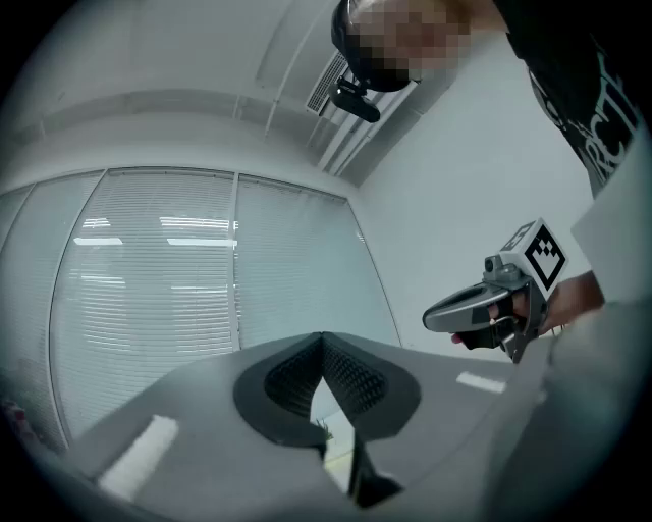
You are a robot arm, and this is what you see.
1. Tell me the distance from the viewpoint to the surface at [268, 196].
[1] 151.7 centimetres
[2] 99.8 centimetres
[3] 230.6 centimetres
2
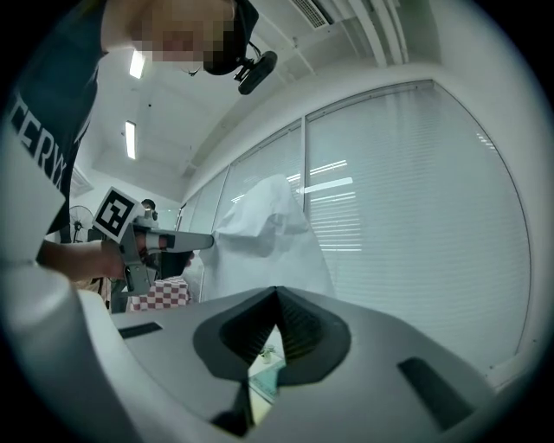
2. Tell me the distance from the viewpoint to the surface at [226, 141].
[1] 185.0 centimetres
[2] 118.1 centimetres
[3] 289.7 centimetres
1
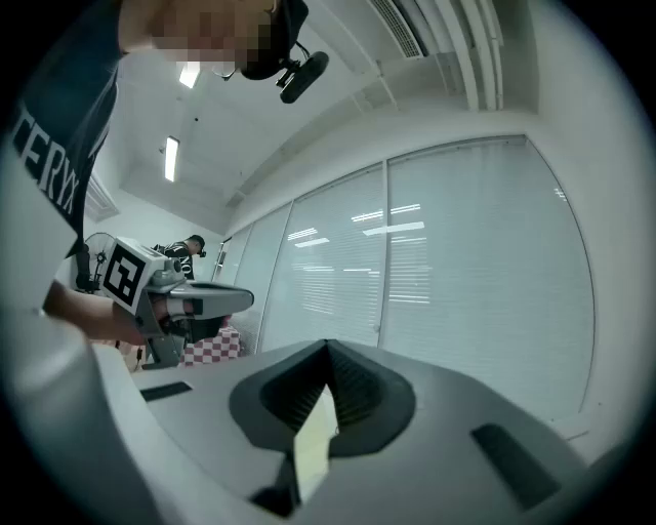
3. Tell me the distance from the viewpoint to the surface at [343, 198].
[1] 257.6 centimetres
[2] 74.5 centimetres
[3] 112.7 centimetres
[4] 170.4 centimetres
3
